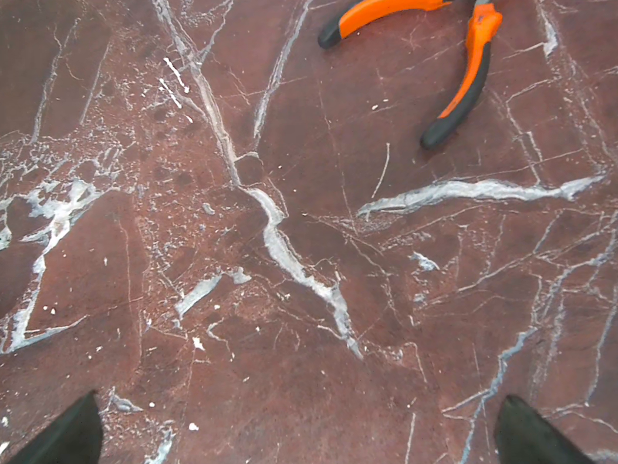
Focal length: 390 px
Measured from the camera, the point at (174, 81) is 279 mm away.
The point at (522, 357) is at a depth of 208 mm.
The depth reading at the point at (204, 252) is 248 mm.
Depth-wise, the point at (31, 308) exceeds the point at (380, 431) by 48 mm.
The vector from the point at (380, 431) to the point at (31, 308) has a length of 229 mm.
